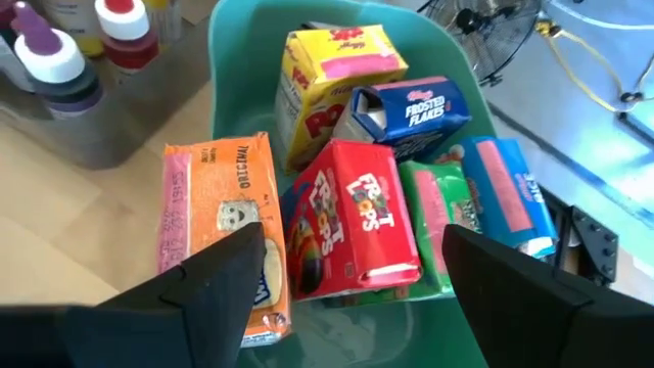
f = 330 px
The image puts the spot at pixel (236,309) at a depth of 82 millimeters.
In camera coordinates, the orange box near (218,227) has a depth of 137 millimeters.
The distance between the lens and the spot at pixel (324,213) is 166 millimeters.
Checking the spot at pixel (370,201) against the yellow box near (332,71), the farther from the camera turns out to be the yellow box near (332,71).
